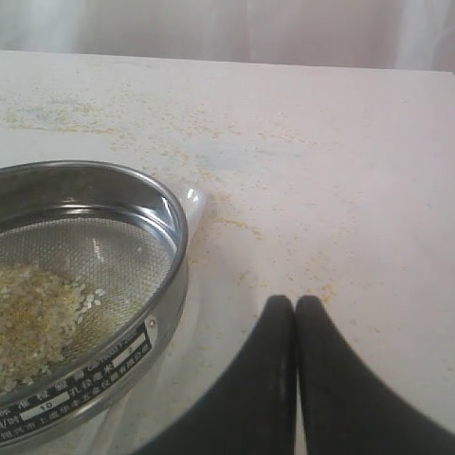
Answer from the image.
1. What distance lies between the grains at (20,312) and the tips of the gripper? Answer in mm. Number only.
248
2. Gripper needs to go left or right to reach the sieve at (125,204)?
left
3. how far ahead along the gripper direction is the sieve at (125,204)
Answer in mm. Number only.
248
